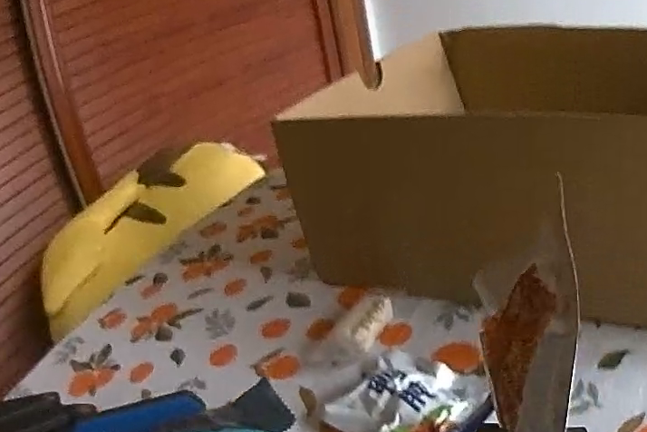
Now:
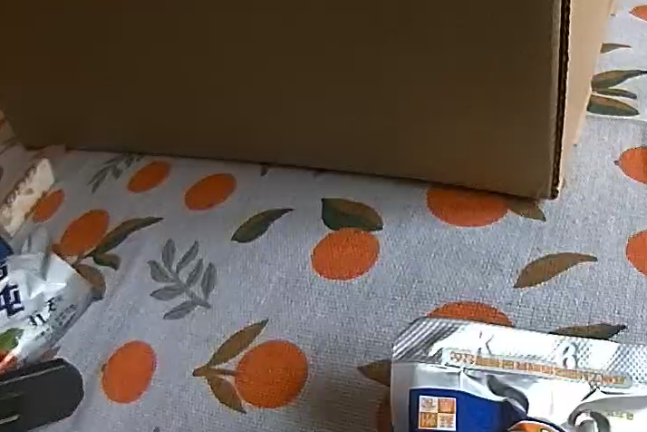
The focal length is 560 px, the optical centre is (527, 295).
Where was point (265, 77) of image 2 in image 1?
[625, 269]
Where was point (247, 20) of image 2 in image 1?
[626, 235]
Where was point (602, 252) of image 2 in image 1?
out of view
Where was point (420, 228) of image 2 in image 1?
out of view
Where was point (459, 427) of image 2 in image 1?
out of view
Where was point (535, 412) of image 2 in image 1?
out of view
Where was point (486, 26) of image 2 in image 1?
out of view
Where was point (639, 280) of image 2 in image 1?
out of view
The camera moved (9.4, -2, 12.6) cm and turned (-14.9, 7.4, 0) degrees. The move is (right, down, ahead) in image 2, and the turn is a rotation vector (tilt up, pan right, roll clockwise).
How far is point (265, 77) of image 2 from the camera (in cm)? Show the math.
In image 1: (625, 269)
Lens distortion: too large to triangulate
Depth by eye ≈ 14.9 cm
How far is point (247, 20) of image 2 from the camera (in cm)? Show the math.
In image 1: (626, 235)
Lens distortion: too large to triangulate
Depth by eye ≈ 13.2 cm
